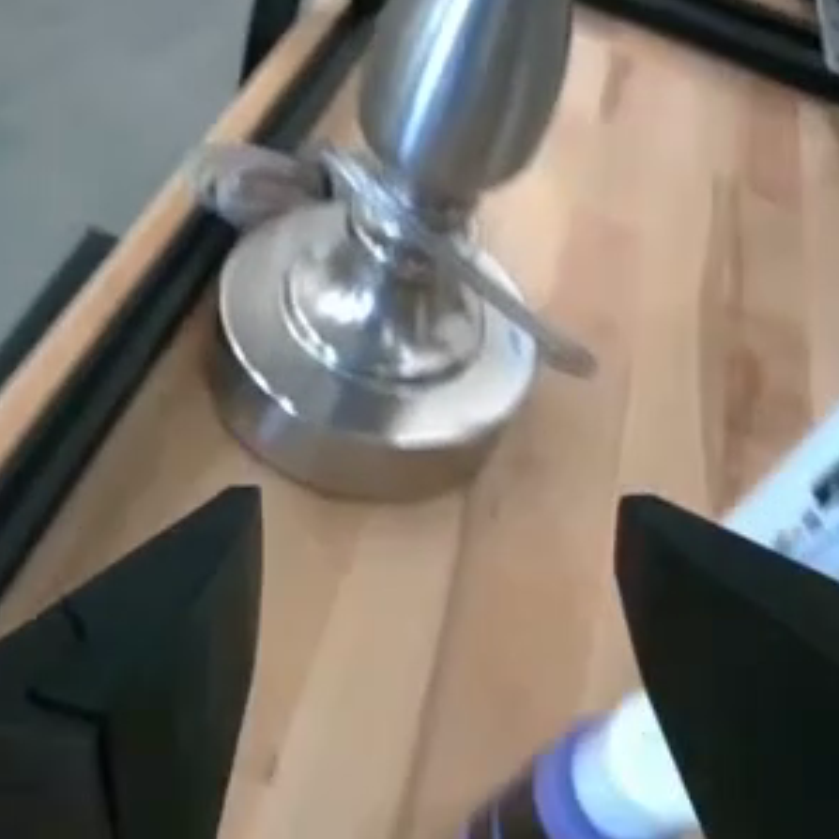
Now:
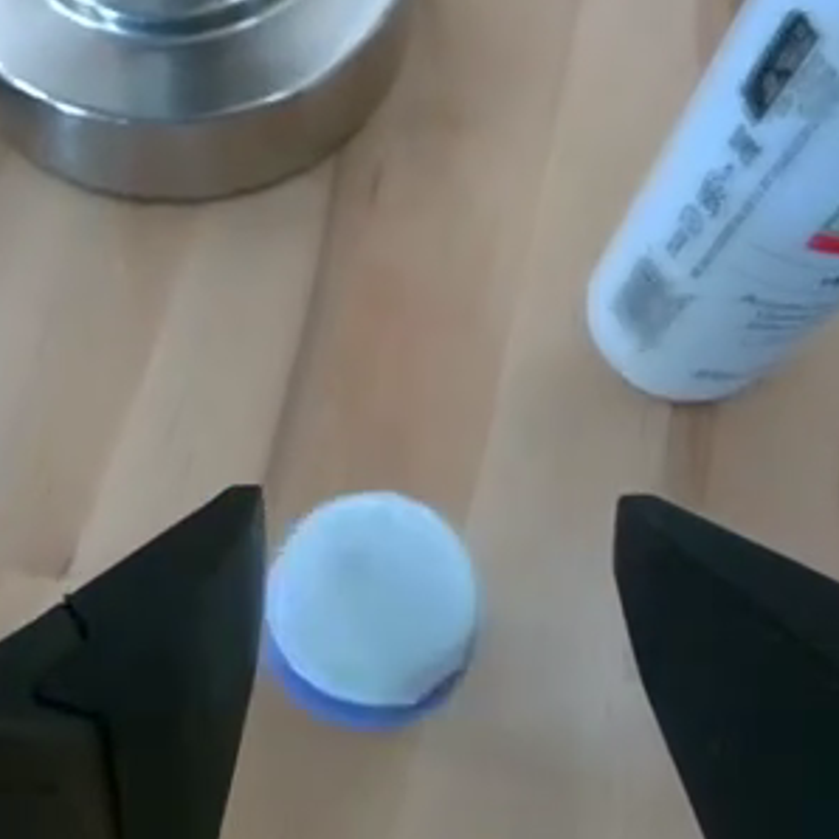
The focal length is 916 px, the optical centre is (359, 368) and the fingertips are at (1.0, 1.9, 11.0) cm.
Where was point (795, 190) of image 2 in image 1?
out of view
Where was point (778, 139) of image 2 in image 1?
[834, 520]
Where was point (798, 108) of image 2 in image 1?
out of view
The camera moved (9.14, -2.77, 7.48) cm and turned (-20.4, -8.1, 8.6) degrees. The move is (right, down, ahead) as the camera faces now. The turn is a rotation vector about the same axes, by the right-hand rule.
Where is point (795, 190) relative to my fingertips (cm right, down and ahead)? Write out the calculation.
Same point in image 1: out of view, so can't triangulate
Depth ≈ 14.4 cm
Right of the camera = (x − centre x) × depth / focal length = (795 − 359) × 14.4 / 916 = 6.9 cm
Down from the camera = (y − centre y) × depth / focal length = (190 − 368) × 14.4 / 916 = -2.8 cm
From the fingertips = (right, down, depth) − fingertips = (6.9, -2.8, 14.4) − (1.0, 1.9, 11.0) = (5.9, -4.7, 3.4) cm
Between the fingers? no
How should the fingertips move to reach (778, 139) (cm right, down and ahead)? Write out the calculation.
Same point in image 1: (834, 520)
Lens distortion: small
Without the rotation = (834, 520) rotated by (20.4, 8.1, -8.6) degrees = (1019, 97)
Disparity in x = 1019 − 778 = 241 px
Pixels from centre = 1019 − 359 = 660 px
Depth = (focal length × move right − pixels from centre × move ahead) / disparity = (916 × 9.14 − 660 × 7.48) / 241 = (8372.24 − 4936.8) / 241 = 3435.44 / 241 = 14.3 cm
Right of the camera = (x − centre x) × depth / focal length = (778 − 359) × 14.3 / 916 = 6.5 cm
Down from the camera = (y − centre y) × depth / focal length = (139 − 368) × 14.3 / 916 = -3.6 cm
From the fingertips = (right, down, depth) − fingertips = (6.5, -3.6, 14.3) − (1.0, 1.9, 11.0) = (5.5, -5.5, 3.3) cm
Between the fingers? no
